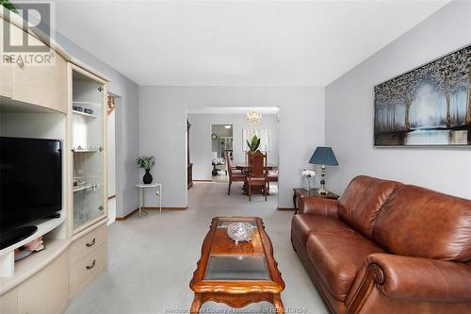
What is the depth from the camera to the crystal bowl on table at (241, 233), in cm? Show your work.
Edges: (226, 232), (254, 232)
Actual size across the view ≈ 23.0 cm
Size in the image = 254 - 226 = 28 px
Focal length ≈ 210 px
Distance from the camera = focal length · actual size / size in the image = 210 · 23.0 / 28 = 172.5 cm
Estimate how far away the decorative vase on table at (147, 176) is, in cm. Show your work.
Edges: (147, 168), (147, 184)
Actual size across the view ≈ 29.7 cm
Size in the image = 184 - 168 = 16 px
Distance from the camera = focal length · actual size / size in the image = 210 · 29.7 / 16 = 389.8 cm
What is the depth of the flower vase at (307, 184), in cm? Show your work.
Edges: (308, 176), (307, 190)
Actual size across the view ≈ 27.0 cm
Size in the image = √((308 - 307)² + (190 - 176)²) = 14 px
Distance from the camera = focal length · actual size / size in the image = 210 · 27.0 / 14 = 405.0 cm
